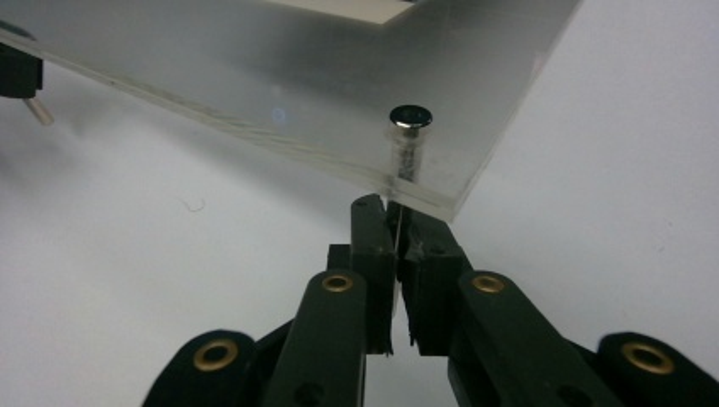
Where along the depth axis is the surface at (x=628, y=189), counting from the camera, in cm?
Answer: 15.2 centimetres
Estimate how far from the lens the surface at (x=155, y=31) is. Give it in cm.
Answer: 25.9 centimetres
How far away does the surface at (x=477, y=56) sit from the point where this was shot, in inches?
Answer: 7.5 inches
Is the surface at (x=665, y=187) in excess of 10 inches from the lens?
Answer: nope
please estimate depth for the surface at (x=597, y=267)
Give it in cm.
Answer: 13.6 centimetres
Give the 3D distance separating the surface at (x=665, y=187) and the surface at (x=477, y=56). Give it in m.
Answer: 0.103 metres
